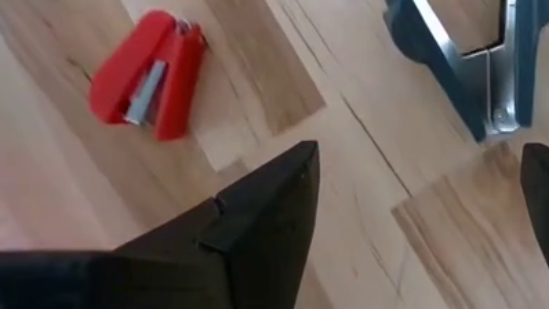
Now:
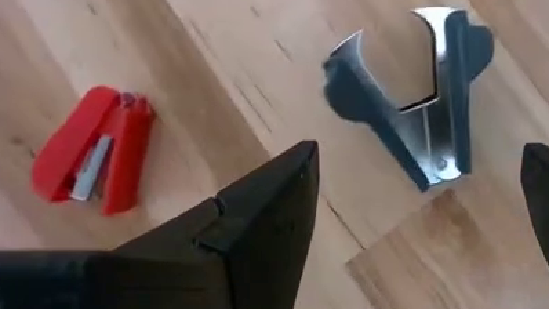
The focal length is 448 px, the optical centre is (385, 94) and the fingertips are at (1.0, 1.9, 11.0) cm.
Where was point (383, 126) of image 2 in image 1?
[443, 70]
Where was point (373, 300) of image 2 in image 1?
[416, 247]
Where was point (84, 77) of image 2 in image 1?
[138, 3]
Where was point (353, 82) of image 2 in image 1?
[416, 20]
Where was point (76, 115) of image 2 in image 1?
[131, 38]
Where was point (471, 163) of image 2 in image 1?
[531, 116]
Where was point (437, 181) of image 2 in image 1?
[494, 132]
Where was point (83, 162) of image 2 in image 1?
[137, 87]
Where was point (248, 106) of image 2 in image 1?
[299, 38]
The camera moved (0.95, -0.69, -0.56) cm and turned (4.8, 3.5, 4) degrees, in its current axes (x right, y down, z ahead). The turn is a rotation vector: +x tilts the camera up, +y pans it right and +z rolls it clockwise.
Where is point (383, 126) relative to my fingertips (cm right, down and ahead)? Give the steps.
In image 1: (443, 70)
Lens distortion: small
Without the rotation = (443, 70) rotated by (-4.8, -3.5, -4) degrees = (415, 105)
Disparity in x = 415 − 383 = 32 px
Pixels from centre = 415 − 385 = 30 px
Depth = (focal length × move right − pixels from centre × move ahead) / disparity = (448 × 0.95 − 30 × (-0.56)) / 32 = (425.6 − (-16.8)) / 32 = 442.4 / 32 = 13.8 cm
Right of the camera = (x − centre x) × depth / focal length = (383 − 385) × 13.8 / 448 = -0.1 cm
Down from the camera = (y − centre y) × depth / focal length = (126 − 94) × 13.8 / 448 = 1.0 cm
From the fingertips = (right, down, depth) − fingertips = (-0.1, 1.0, 13.8) − (1.0, 1.9, 11.0) = (-1.1, -0.9, 2.8) cm
Is that point where the fingertips would close? no
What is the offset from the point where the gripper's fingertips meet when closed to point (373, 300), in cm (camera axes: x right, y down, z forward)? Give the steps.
In image 1: (416, 247)
Lens distortion: small
Without the rotation = (416, 247) rotated by (-4.8, -3.5, -4) degrees = (401, 288)
Disparity in x = 401 − 373 = 28 px
Pixels from centre = 401 − 385 = 16 px
Depth = (focal length × move right − pixels from centre × move ahead) / disparity = (448 × 0.95 − 16 × (-0.56)) / 28 = (425.6 − (-8.96)) / 28 = 434.56 / 28 = 15.5 cm
Right of the camera = (x − centre x) × depth / focal length = (373 − 385) × 15.5 / 448 = -0.4 cm
Down from the camera = (y − centre y) × depth / focal length = (300 − 94) × 15.5 / 448 = 7.1 cm
From the fingertips = (right, down, depth) − fingertips = (-0.4, 7.1, 15.5) − (1.0, 1.9, 11.0) = (-1.4, 5.2, 4.5) cm
Is that point where the fingertips would close? no
